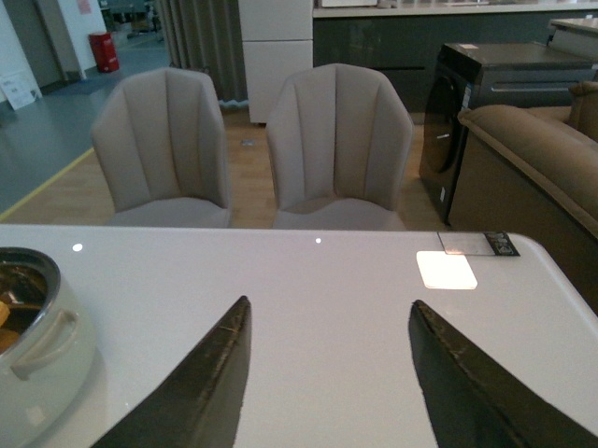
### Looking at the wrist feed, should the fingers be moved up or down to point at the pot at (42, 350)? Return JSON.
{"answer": "down"}

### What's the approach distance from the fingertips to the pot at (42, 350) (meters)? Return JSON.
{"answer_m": 0.178}

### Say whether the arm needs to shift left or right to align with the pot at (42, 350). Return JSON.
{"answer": "left"}

